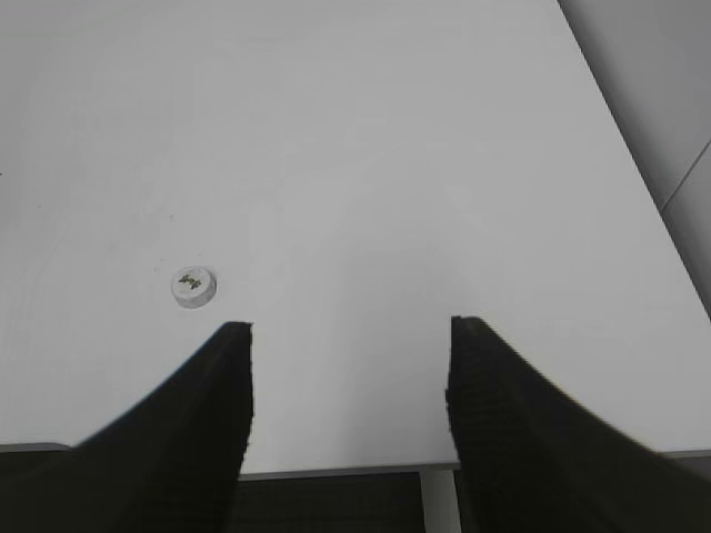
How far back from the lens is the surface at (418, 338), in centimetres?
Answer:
38.2 cm
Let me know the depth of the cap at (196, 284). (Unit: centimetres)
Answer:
39.1 cm
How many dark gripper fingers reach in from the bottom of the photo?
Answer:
Two dark gripper fingers reach in from the bottom.
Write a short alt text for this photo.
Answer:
Small round object on a white table
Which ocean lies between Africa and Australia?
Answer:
The Indian Ocean lies between Africa and Australia.
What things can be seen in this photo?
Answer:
A white tabletop, a small round whitish object with a dark mark on top, and two dark gripper fingers are in view.
